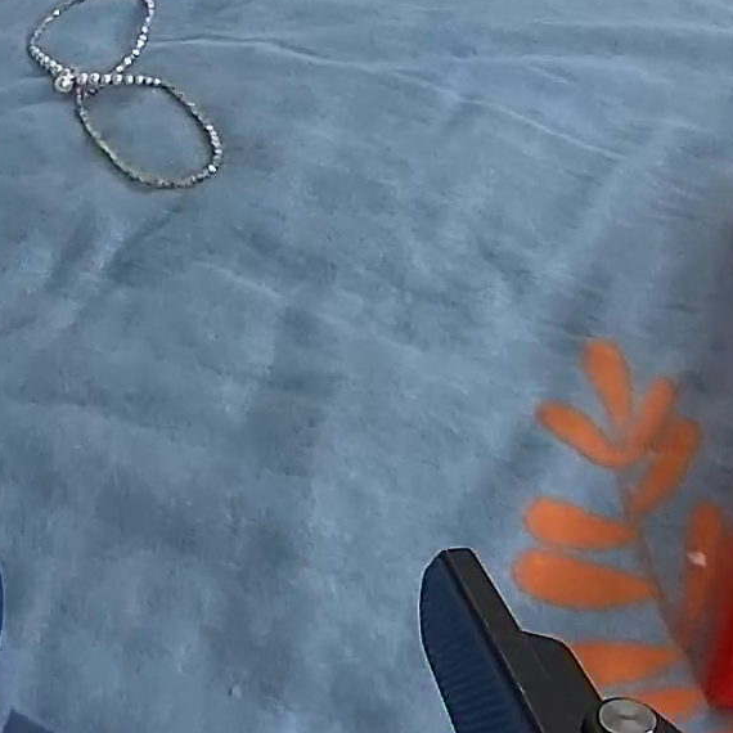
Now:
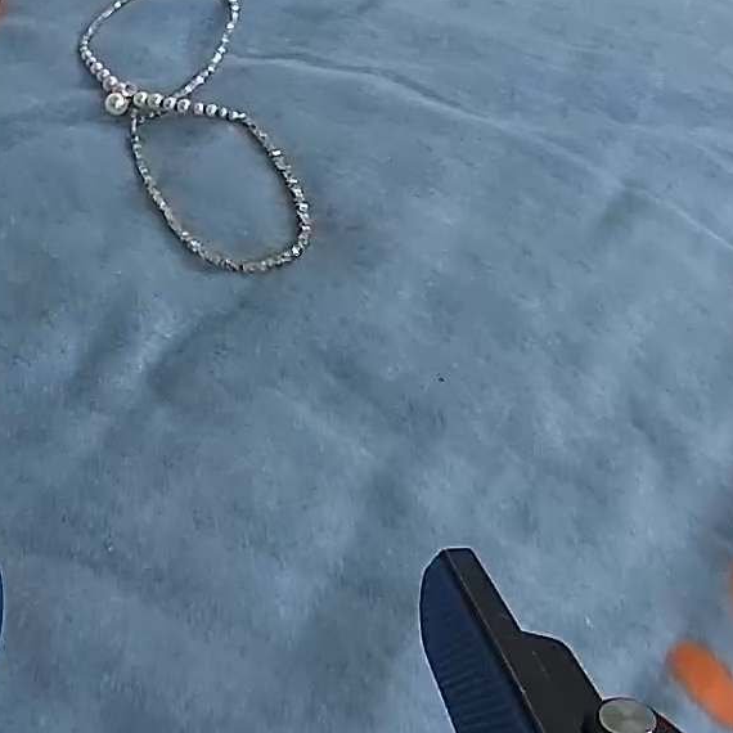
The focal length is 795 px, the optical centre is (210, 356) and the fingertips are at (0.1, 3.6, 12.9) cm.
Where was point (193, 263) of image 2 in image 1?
[135, 186]
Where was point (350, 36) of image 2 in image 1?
[244, 17]
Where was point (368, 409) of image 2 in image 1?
[277, 267]
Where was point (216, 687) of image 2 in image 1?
[184, 468]
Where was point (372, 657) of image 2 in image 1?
[300, 430]
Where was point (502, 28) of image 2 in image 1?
out of view
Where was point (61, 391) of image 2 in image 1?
[41, 288]
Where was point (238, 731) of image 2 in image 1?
[203, 495]
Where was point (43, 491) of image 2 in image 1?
[34, 353]
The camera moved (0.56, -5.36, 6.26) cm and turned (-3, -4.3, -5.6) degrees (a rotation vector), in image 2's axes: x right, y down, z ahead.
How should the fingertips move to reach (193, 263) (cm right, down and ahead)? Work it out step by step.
Match in image 1: (135, 186)
Lens distortion: small
Without the rotation = (135, 186) rotated by (3, 4.3, 5.6) degrees = (213, 139)
Shift in y = 139 - 263 = -124 px
Pixels from centre = 139 - 356 = -217 px
Depth = (focal length · move down - pixels from centre · move ahead) / shift = (795 · (-5.36) - (-217) · 6.26) / (-124) = (-4261.2 - (-1358.42)) / (-124) = -2902.78 / (-124) = 23.4 cm
Right of the camera = (x - centre x) · depth / focal length = (193 - 210) · 23.4 / 795 = -0.5 cm
Down from the camera = (y - centre y) · depth / focal length = (263 - 356) · 23.4 / 795 = -2.7 cm
From the fingertips = (right, down, depth) - fingertips = (-0.5, -2.7, 23.4) - (0.1, 3.6, 12.9) = (-0.6, -6.3, 10.5) cm
Between the fingers? no
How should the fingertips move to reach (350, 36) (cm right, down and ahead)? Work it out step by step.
Match in image 1: (244, 17)
Lens distortion: too large to triangulate
Depth ≈ 26.5 cm
Right of the camera ≈ 5.0 cm
Down from the camera ≈ -11.4 cm
From the fingertips = (right, down, depth) - fingertips = (5.0, -11.4, 26.5) - (0.1, 3.6, 12.9) = (4.9, -15.0, 13.6) cm
Between the fingers? no
